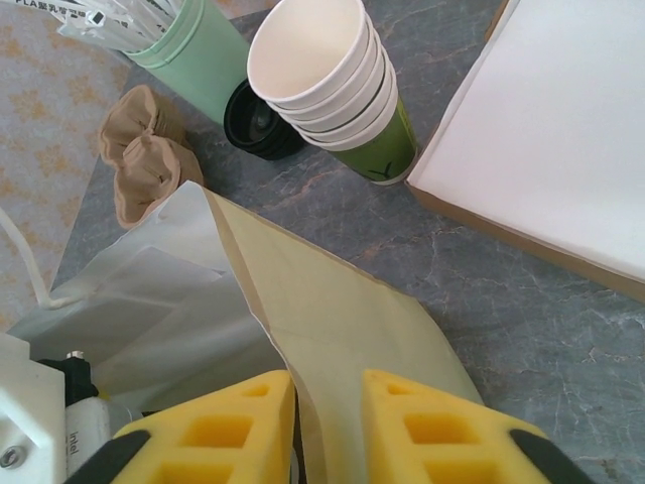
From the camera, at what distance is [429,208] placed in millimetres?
360

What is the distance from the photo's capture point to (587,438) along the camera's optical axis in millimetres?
266

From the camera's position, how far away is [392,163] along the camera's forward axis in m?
0.35

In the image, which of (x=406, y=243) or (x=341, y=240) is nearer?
(x=406, y=243)

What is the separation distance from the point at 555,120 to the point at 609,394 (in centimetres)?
19.8

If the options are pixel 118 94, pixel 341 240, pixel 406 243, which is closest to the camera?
pixel 406 243

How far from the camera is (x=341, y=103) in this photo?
259mm

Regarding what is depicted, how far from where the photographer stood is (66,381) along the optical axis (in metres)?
0.11

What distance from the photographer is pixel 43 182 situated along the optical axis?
0.68m

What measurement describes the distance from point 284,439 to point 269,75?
25.3cm

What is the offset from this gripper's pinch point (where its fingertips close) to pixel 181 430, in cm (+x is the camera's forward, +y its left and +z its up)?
(-2.9, 2.4, 0.4)

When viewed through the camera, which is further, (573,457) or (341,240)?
(341,240)

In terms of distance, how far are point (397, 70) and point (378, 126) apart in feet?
0.56

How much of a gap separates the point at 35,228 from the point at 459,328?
714mm

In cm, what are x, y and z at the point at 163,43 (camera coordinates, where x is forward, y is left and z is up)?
(38.4, 16.0, 19.1)

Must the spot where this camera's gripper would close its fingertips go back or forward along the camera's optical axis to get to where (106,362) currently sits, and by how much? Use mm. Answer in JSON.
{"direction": "forward", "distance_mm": 114}

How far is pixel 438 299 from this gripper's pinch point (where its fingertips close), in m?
0.27

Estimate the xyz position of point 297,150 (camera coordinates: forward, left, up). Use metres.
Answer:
(0.459, 0.033, 0.102)

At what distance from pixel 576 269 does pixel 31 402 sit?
31.7 centimetres

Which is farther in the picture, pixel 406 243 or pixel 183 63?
pixel 183 63

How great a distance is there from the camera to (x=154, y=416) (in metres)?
0.07

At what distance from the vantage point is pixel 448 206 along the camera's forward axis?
12.46 inches

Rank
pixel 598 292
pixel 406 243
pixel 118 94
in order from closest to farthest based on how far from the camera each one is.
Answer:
pixel 598 292 < pixel 406 243 < pixel 118 94

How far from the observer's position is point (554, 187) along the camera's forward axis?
0.910 feet

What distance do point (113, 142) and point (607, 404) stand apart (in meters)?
0.59

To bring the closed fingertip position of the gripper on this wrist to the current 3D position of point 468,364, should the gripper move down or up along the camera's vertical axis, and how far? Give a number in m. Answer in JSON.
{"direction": "down", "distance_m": 0.066}

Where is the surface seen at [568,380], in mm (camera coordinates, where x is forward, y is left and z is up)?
(280, -174, -102)
